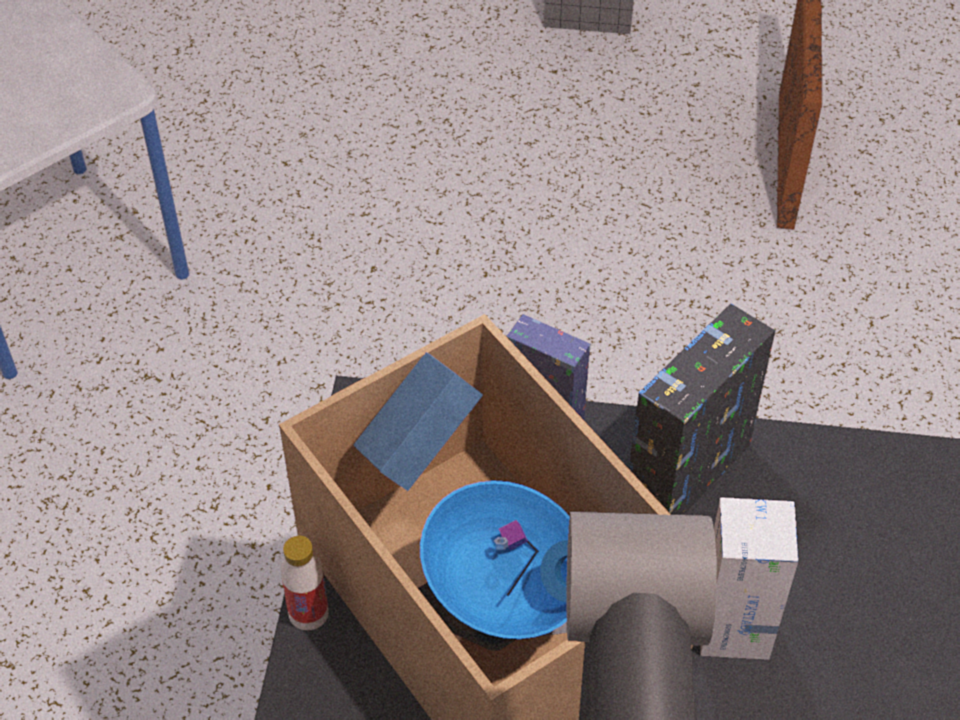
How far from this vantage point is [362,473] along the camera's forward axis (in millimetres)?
1773

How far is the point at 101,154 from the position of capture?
3.289 meters

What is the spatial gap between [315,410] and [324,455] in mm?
80

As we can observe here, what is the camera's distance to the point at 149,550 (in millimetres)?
2685

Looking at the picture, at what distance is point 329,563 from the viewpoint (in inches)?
67.97

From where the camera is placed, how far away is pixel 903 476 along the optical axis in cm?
185.5

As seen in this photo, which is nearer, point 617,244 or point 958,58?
point 617,244

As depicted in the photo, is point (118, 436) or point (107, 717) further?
point (118, 436)

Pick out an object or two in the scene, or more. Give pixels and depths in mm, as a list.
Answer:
- bowl [491,570]: 1649 mm

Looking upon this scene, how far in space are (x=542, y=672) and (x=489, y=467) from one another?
1.411ft

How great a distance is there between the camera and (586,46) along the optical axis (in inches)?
137.86

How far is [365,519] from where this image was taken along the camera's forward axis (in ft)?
5.954

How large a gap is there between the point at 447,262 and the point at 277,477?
58.8 cm

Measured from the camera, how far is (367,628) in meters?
1.717

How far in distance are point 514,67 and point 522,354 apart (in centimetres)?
181.3

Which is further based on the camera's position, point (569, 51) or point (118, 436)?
point (569, 51)

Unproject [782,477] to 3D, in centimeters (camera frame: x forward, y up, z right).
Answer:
(185.4, -13.8, 35.5)

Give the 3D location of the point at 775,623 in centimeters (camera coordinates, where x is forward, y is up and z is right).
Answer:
(164.4, -27.4, 30.7)
